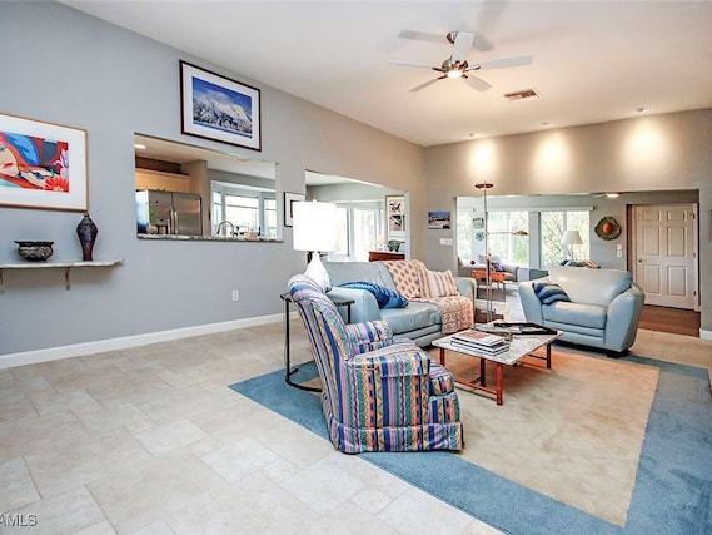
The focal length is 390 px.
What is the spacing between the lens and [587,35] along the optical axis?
360 centimetres

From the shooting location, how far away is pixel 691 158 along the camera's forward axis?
17.5ft

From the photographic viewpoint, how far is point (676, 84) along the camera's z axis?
4.56m

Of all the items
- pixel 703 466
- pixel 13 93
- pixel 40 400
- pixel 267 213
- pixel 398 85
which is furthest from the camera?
pixel 267 213

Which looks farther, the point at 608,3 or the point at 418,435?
the point at 608,3

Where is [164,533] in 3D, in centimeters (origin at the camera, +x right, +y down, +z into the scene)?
(-70, 97, 142)

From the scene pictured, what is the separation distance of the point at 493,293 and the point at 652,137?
13.9 feet

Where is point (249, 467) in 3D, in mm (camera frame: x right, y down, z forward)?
(-508, 954, 1844)

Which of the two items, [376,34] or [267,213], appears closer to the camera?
[376,34]

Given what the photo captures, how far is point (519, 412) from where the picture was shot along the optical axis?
2.51 m

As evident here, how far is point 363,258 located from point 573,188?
5.47m

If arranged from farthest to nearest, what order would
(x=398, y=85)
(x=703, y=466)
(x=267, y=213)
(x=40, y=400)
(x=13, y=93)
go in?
(x=267, y=213) → (x=398, y=85) → (x=13, y=93) → (x=40, y=400) → (x=703, y=466)

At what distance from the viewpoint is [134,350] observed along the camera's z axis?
3.71 metres

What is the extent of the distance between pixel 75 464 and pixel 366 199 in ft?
28.6

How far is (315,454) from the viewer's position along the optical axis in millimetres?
1985

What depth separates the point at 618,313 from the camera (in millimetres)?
3769

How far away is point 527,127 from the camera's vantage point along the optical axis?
6395 millimetres

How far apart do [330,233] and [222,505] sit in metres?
1.90

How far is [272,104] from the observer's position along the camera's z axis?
5.02 metres

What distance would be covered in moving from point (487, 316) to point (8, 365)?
184 inches

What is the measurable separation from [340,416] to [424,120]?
5.29 metres

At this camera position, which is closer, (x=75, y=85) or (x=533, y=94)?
(x=75, y=85)

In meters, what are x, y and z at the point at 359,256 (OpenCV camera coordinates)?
(0.10, -0.31, 10.80)
